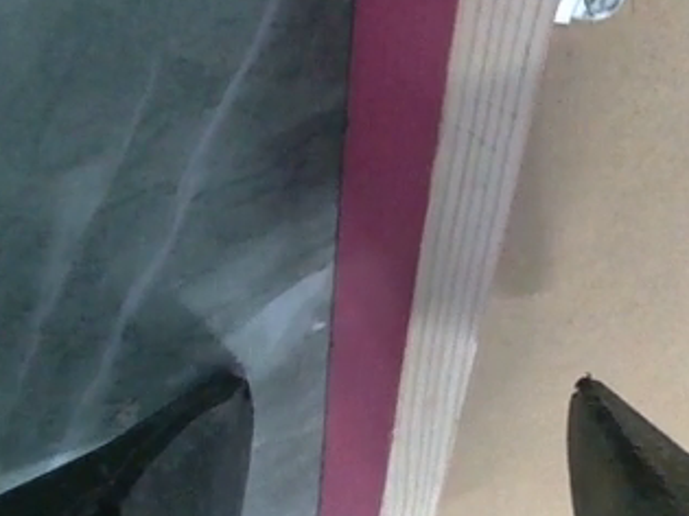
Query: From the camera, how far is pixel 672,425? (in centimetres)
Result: The depth is 25.1 centimetres.
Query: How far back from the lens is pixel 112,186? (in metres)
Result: Depth: 0.115 metres.
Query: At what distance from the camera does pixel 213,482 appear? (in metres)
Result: I'd estimate 0.127 metres.
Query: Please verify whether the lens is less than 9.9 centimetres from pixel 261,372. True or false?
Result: false
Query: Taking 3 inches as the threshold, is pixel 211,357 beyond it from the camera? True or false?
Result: true
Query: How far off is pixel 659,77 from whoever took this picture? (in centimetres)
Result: Maybe 14.3 centimetres.
